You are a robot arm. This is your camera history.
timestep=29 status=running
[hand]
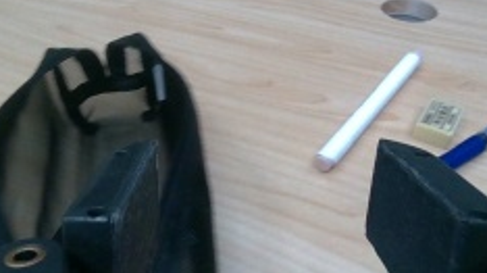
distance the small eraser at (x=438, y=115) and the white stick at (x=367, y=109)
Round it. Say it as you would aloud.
four centimetres
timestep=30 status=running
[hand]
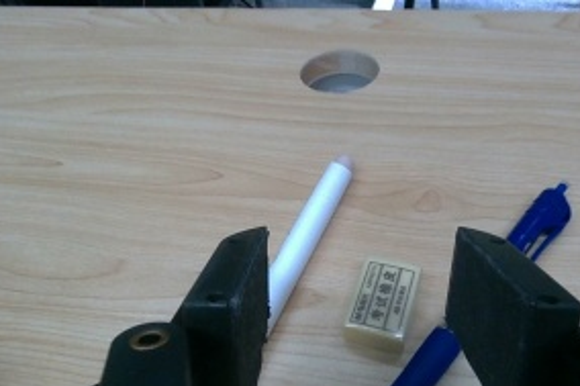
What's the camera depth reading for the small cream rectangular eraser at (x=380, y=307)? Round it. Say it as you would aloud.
sixteen centimetres
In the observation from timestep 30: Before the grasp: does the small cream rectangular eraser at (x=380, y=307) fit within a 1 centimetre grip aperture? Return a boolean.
false
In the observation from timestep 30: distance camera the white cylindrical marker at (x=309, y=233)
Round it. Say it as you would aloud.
nineteen centimetres
